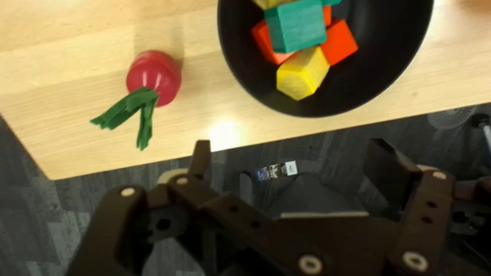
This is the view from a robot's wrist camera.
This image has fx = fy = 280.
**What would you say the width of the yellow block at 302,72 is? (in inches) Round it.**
2 in

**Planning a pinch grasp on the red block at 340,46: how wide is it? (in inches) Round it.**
1 in

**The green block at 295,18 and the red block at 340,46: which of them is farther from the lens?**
the red block

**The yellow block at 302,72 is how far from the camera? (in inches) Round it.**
10 in

